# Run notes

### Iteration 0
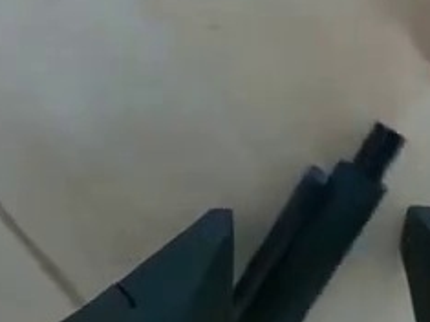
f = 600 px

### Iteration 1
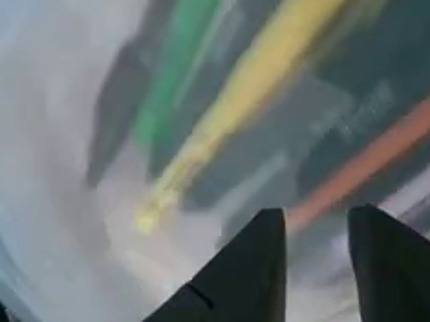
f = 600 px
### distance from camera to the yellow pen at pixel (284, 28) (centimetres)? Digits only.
19

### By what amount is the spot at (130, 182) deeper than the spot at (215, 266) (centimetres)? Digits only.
17

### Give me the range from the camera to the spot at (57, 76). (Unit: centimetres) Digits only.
29

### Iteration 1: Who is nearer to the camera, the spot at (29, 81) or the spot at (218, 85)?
spot at (218, 85)

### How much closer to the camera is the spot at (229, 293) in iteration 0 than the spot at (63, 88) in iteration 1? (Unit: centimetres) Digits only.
19

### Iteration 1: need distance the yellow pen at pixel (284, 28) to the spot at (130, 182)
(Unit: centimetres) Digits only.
10

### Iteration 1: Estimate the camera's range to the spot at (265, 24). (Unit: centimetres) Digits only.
19

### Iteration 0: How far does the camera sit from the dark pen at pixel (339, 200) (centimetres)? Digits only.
10

